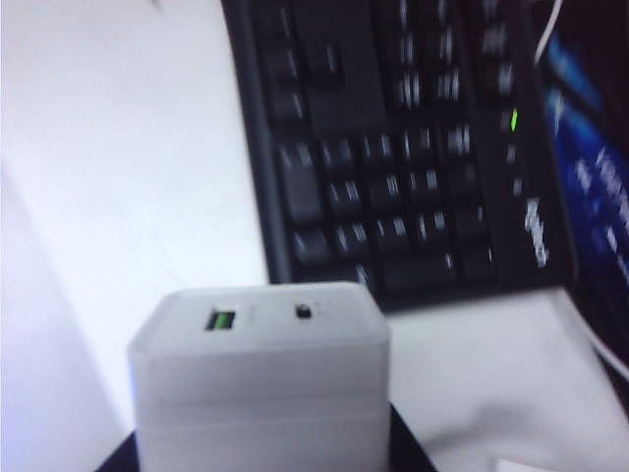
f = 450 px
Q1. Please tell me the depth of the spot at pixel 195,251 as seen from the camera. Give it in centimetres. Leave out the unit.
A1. 21.8

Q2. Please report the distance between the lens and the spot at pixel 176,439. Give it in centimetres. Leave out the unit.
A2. 6.9

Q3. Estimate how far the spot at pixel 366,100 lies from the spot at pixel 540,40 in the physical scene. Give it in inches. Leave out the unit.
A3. 4.6

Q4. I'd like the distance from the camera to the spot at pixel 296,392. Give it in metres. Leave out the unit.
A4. 0.070

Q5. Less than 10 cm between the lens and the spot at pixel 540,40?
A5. no

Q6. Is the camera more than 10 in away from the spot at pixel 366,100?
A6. no

